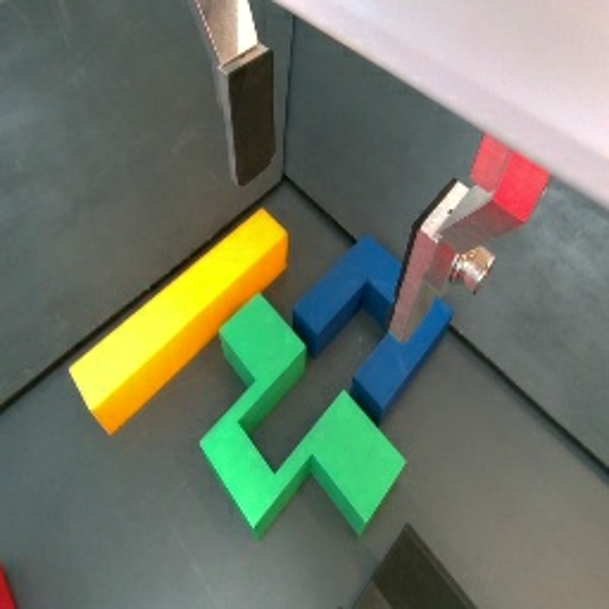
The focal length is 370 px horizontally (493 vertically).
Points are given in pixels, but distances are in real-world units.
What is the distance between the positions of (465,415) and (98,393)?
0.291m

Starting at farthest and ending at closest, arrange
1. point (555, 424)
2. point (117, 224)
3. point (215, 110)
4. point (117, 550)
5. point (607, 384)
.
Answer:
point (215, 110), point (117, 224), point (555, 424), point (607, 384), point (117, 550)

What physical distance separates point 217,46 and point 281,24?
1.142 ft

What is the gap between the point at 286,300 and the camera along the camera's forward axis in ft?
1.195

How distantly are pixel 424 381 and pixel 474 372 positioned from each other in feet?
0.155

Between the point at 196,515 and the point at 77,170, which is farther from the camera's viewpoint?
the point at 77,170

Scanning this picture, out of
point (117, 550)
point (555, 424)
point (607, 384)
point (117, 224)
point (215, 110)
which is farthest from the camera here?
point (215, 110)

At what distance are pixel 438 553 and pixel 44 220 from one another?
37.0 cm

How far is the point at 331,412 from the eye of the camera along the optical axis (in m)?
0.278

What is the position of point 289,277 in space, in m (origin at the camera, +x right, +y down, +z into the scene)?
(-0.008, -0.023, 0.378)

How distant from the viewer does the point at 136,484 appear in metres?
0.282

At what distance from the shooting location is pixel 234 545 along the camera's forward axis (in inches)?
10.35

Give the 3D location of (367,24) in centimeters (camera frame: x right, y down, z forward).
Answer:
(1.3, -3.8, 6.7)

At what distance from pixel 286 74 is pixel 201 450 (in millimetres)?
327

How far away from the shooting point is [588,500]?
10.99 inches

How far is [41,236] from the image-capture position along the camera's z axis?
31.3 centimetres

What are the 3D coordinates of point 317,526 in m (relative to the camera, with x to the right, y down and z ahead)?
(0.015, 0.120, 0.270)

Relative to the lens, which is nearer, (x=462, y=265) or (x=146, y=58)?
(x=462, y=265)

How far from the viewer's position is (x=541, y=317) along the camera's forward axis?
1.005 ft

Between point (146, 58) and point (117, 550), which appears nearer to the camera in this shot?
point (117, 550)

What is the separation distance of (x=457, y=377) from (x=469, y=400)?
18mm

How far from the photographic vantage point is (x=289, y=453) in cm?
29.5

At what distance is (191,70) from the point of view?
37.3cm
